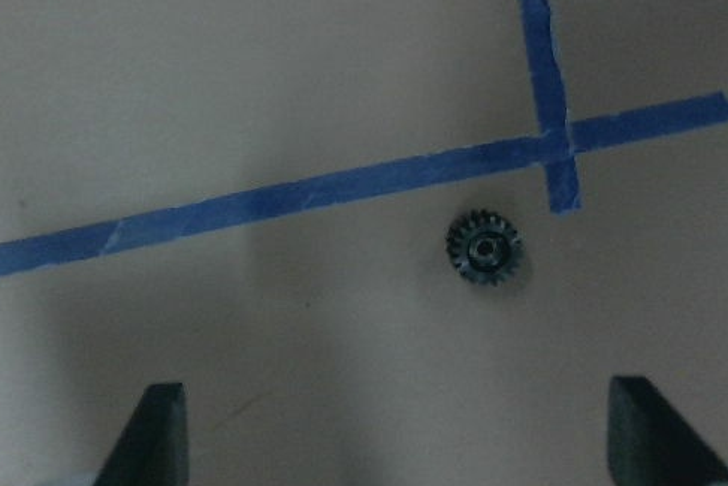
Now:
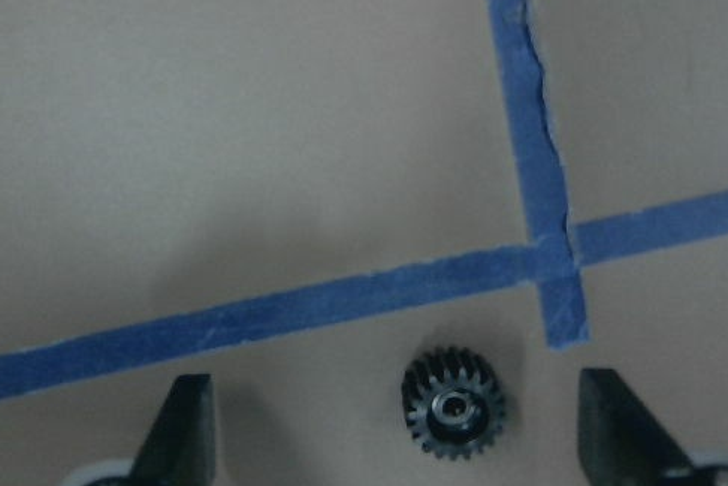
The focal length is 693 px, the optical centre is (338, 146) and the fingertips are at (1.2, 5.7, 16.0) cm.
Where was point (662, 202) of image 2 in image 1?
[633, 108]
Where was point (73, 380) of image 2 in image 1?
[212, 229]
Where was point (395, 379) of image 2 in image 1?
[443, 231]
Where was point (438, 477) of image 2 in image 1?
[475, 298]
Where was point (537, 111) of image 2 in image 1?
[546, 40]
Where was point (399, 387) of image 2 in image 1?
[445, 237]
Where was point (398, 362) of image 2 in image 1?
[445, 219]
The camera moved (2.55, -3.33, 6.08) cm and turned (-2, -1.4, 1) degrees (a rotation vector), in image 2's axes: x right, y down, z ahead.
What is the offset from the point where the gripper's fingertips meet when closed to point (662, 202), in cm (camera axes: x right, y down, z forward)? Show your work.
Same point in image 1: (633, 108)
Lens distortion: small
Without the rotation = (633, 108) rotated by (2, 1.4, -1) degrees = (653, 78)
Shift in y = 78 - 202 = -124 px
Pixels from centre = 78 - 146 = -68 px
Depth = (focal length * move down - pixels from centre * move ahead) / shift = (693 * (-3.33) - (-68) * 6.08) / (-124) = (-2307.69 - (-413.44)) / (-124) = -1894.25 / (-124) = 15.3 cm
Right of the camera = (x - centre x) * depth / focal length = (662 - 338) * 15.3 / 693 = 7.2 cm
Down from the camera = (y - centre y) * depth / focal length = (202 - 146) * 15.3 / 693 = 1.2 cm
From the fingertips = (right, down, depth) - fingertips = (7.2, 1.2, 15.3) - (1.2, 5.7, 16.0) = (6.0, -4.5, -0.7) cm
Between the fingers? no
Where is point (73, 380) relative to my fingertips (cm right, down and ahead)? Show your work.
Same point in image 1: (212, 229)
Lens distortion: small
Without the rotation = (212, 229) rotated by (2, 1.4, -1) degrees = (231, 206)
Shift in y = 206 - 380 = -174 px
Pixels from centre = 206 - 146 = 60 px
Depth = (focal length * move down - pixels from centre * move ahead) / shift = (693 * (-3.33) - 60 * 6.08) / (-174) = (-2307.69 - 364.8) / (-174) = -2672.49 / (-174) = 15.4 cm
Right of the camera = (x - centre x) * depth / focal length = (73 - 338) * 15.4 / 693 = -5.9 cm
Down from the camera = (y - centre y) * depth / focal length = (380 - 146) * 15.4 / 693 = 5.2 cm
From the fingertips = (right, down, depth) - fingertips = (-5.9, 5.2, 15.4) - (1.2, 5.7, 16.0) = (-7.1, -0.5, -0.6) cm
Between the fingers? no
